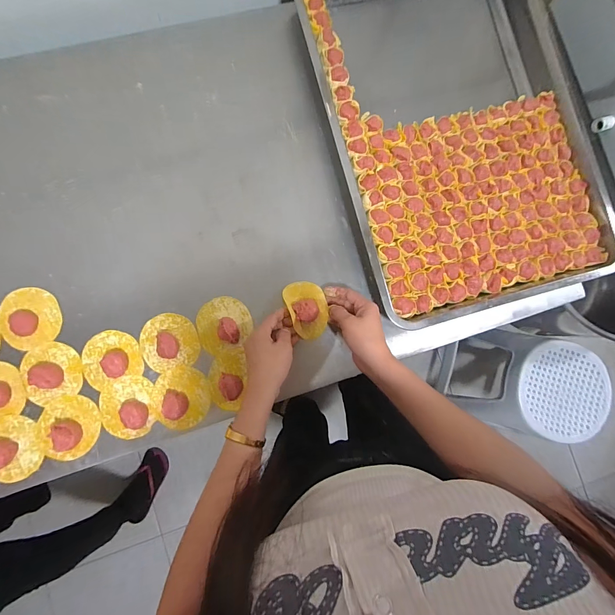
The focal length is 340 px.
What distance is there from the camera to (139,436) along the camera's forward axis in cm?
47.3

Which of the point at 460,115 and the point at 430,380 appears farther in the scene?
the point at 430,380

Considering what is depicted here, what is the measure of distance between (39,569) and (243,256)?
0.91 meters

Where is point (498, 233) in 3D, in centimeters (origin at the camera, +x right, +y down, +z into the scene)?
(29.5, -11.5, 52.1)

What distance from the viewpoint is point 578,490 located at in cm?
130.1

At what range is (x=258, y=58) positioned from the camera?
1.789 ft

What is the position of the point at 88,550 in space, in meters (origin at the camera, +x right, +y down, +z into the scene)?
(-0.598, 0.664, 0.923)

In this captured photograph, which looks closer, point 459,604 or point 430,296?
point 459,604

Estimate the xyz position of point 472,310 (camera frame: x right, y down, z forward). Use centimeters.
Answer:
(23.9, 0.4, 48.8)

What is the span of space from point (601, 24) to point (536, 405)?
32.20 inches

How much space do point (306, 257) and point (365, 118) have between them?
0.758 feet

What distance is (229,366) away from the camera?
0.49 metres

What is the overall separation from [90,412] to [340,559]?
16.58 inches

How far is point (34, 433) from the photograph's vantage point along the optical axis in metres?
0.46

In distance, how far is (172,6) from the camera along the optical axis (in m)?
0.55

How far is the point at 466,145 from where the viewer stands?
531 mm

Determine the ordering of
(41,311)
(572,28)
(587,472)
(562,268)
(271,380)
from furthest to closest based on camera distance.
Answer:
(587,472) > (572,28) > (562,268) > (41,311) > (271,380)

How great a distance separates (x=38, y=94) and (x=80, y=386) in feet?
1.43

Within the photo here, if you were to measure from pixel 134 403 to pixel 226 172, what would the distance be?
365 mm

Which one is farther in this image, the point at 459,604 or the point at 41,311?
the point at 41,311

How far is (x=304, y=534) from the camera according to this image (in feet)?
0.72

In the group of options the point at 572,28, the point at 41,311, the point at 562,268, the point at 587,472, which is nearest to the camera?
the point at 41,311

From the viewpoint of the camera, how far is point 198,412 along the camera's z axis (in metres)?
0.48
